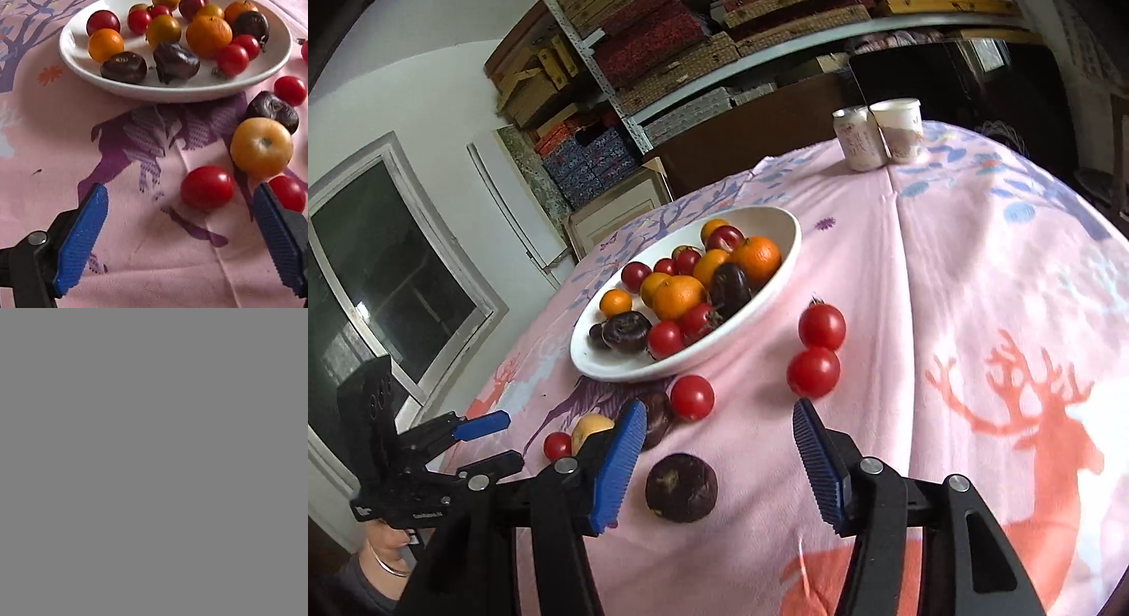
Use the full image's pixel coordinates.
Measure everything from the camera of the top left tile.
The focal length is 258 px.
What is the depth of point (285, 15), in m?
0.368
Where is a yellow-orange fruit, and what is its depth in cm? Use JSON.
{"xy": [261, 146], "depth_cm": 16.1}
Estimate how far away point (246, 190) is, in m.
0.171
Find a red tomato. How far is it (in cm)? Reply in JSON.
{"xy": [207, 187], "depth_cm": 14.7}
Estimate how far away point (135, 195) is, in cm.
16.7
